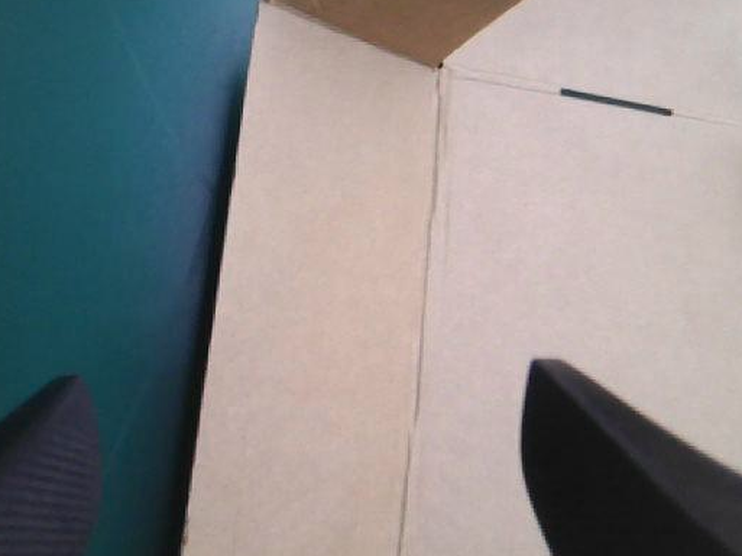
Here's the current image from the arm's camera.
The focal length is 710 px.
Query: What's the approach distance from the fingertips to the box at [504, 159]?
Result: 22.6cm.
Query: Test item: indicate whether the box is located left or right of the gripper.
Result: Right.
